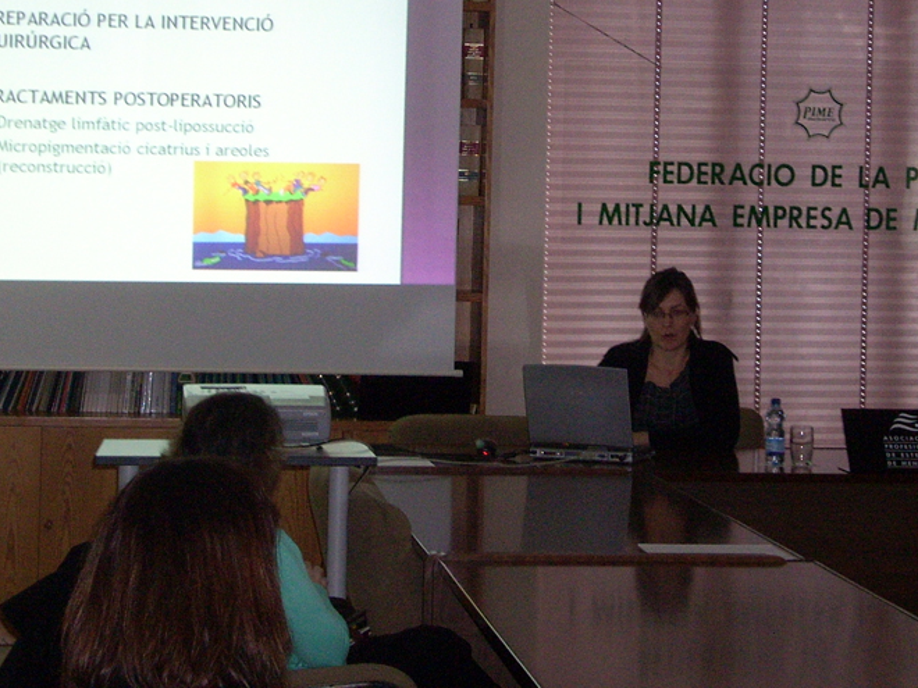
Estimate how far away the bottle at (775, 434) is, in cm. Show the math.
Edges: (774, 397), (775, 469)
Physical size ≈ 20.2 cm
Size in the image = √((775 - 774)² + (469 - 397)²) = 72 px
Focal length ≈ 2670 px
Distance = focal length × physical size / size in the image = 2670 × 20.2 / 72 = 749.1 cm
